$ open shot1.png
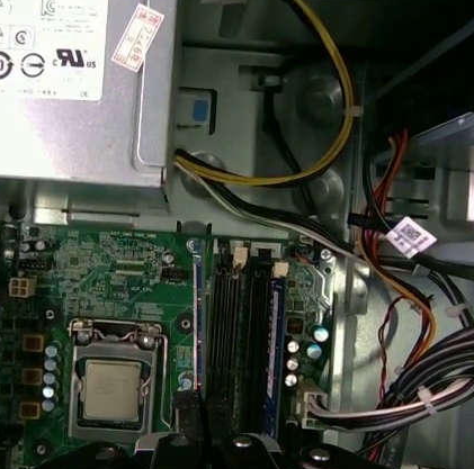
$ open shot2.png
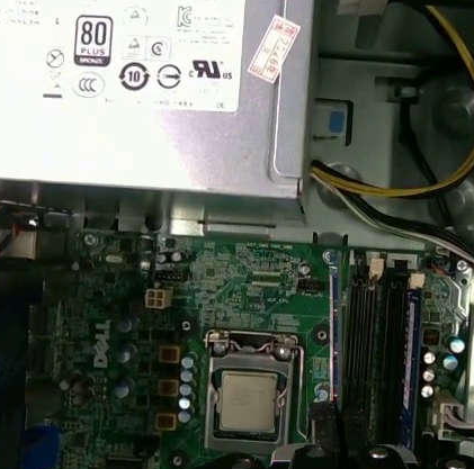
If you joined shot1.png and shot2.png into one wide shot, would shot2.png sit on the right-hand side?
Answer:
no
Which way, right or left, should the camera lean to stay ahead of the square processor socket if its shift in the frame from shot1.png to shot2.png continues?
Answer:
right
